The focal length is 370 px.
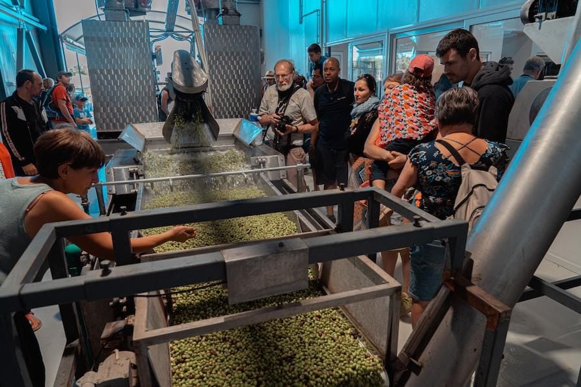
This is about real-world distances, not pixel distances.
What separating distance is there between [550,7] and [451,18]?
3.02 meters

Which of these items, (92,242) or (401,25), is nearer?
(92,242)

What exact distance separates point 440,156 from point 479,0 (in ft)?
11.0

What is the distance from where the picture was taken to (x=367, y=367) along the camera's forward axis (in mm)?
1229

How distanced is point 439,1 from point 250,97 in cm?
265

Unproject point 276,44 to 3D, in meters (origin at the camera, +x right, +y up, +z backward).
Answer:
(-0.47, 4.88, -12.12)

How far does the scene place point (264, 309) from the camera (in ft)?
3.41

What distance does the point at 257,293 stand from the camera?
0.78m

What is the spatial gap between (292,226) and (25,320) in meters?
1.60

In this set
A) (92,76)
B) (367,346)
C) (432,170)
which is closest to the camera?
(367,346)

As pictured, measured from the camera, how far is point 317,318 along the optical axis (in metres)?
1.55

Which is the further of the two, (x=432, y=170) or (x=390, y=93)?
(x=390, y=93)

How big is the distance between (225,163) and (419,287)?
2170 mm

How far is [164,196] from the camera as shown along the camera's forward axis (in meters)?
3.19

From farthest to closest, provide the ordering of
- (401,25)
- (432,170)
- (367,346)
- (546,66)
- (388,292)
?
1. (401,25)
2. (546,66)
3. (432,170)
4. (367,346)
5. (388,292)

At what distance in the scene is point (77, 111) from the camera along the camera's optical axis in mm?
7977

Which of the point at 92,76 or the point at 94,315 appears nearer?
the point at 94,315

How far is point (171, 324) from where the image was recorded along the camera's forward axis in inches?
59.8

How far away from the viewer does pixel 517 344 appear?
225cm

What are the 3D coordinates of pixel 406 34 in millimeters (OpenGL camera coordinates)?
(1711, 2345, -5469)

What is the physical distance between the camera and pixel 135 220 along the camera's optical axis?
1.10 metres

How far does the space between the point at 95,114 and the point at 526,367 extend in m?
4.68

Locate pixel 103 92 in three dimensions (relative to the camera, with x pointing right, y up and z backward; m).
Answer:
(-2.18, 1.19, -4.33)
